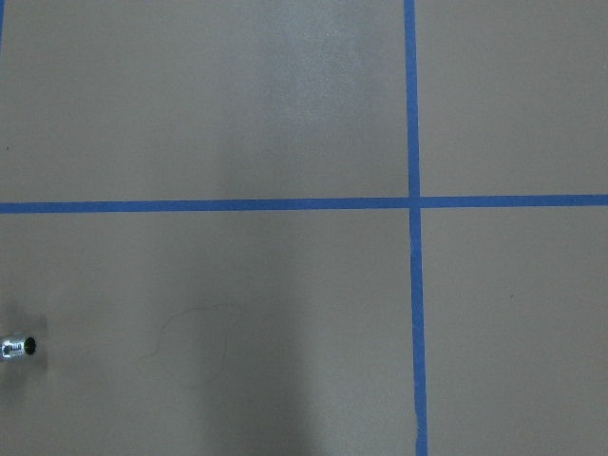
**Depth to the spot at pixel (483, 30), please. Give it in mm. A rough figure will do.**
413

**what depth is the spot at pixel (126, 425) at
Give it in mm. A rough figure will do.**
387

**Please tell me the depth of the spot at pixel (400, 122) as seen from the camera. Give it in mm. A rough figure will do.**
407

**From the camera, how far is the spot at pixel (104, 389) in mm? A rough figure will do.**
391

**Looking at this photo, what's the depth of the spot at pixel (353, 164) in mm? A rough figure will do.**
404

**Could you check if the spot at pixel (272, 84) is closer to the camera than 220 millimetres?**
No

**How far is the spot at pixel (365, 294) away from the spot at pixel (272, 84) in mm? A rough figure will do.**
214

